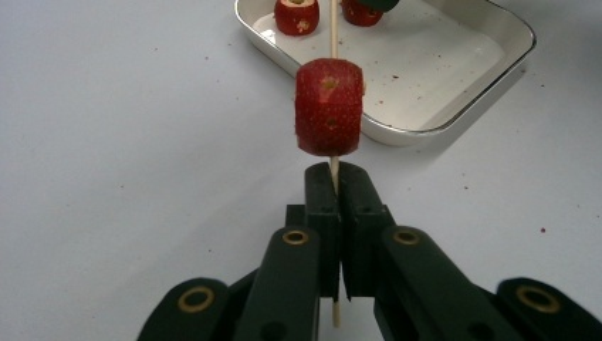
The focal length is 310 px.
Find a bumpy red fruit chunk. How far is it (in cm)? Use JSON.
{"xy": [328, 93], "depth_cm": 7.5}
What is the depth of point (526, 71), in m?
0.20
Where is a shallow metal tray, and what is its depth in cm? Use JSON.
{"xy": [443, 47], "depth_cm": 20.4}
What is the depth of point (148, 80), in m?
0.17
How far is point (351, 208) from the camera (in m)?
0.08
